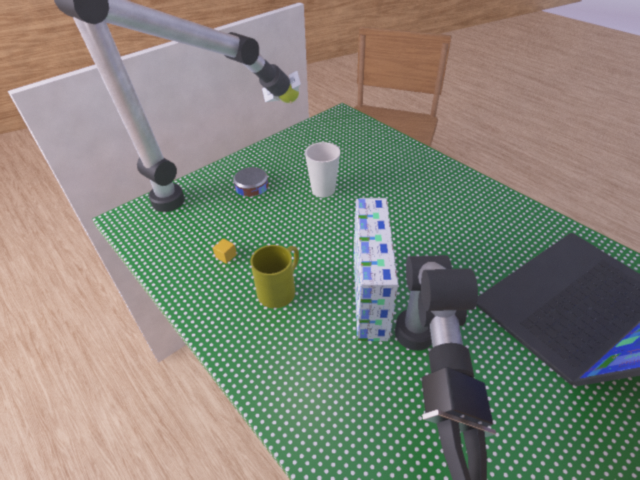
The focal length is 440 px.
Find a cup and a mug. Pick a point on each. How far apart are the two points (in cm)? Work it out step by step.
Cup: pixel (323, 170), depth ~ 101.9 cm
Mug: pixel (275, 284), depth ~ 80.2 cm
Offset in the image plane ~ 25.7 cm
Depth offset = 101.9 - 80.2 = 21.7 cm
Total distance = sqrt(offset in the image plane**2 + depth offset**2) = sqrt(25.7**2 + 21.7**2) = 33.6 cm
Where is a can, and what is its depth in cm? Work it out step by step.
Location: (251, 181)
Edges: (234, 185), (267, 178)
Size in pixels = sqrt((267 - 234)**2 + (185 - 178)**2) = 34 px
Physical size ~ 8.3 cm
Depth = focal length * physical size / size in pixels = 440 * 8.3 / 34 = 107.4 cm
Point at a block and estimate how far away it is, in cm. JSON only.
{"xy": [224, 251], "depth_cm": 91.9}
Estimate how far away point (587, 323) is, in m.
0.796
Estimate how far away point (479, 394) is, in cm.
57.6
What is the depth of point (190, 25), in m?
0.901
